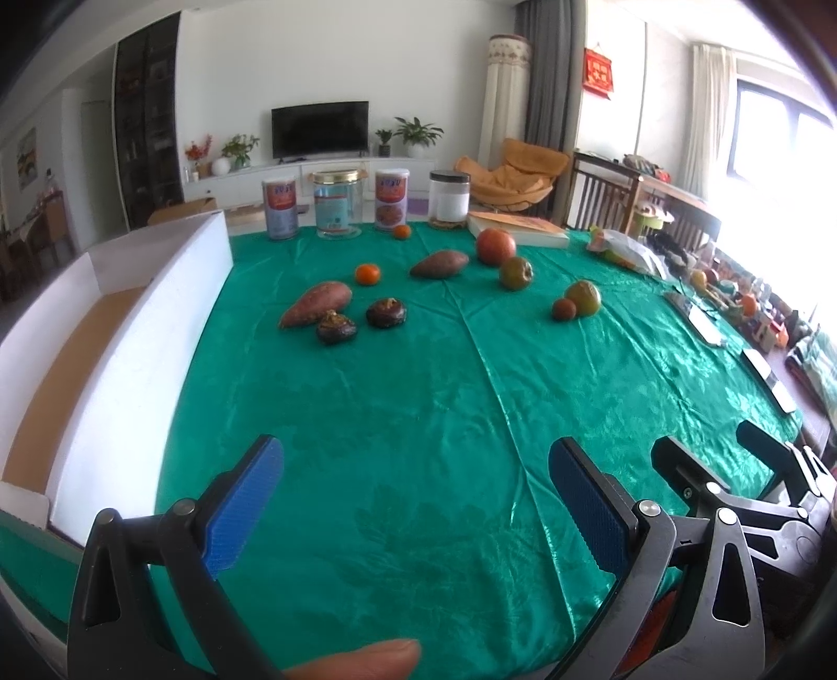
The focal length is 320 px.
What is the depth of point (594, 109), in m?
1.777
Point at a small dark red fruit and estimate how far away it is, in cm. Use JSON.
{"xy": [564, 308], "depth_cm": 37.3}
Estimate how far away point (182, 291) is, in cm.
27.6
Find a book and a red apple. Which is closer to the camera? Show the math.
Book: at (518, 229), depth ≈ 59.0 cm
Red apple: at (496, 246), depth ≈ 47.1 cm
Depths: 47.1 < 59.0
Closer: red apple
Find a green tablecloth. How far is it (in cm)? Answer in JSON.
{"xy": [419, 418], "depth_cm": 26.0}
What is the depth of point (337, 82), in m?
2.037
